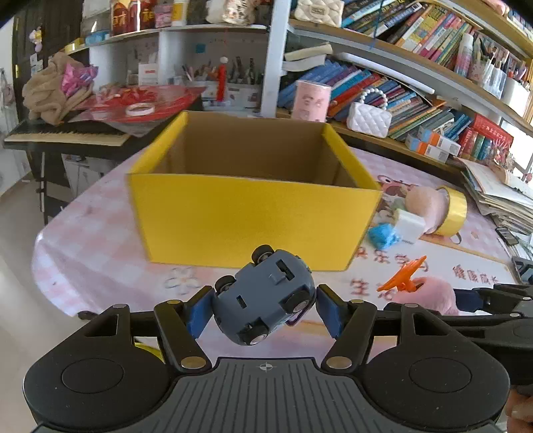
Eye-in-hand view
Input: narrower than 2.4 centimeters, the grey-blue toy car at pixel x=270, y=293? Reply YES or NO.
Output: NO
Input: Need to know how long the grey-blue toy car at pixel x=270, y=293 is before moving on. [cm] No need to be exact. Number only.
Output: 6
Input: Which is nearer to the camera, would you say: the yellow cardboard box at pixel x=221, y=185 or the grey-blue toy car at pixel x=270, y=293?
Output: grey-blue toy car
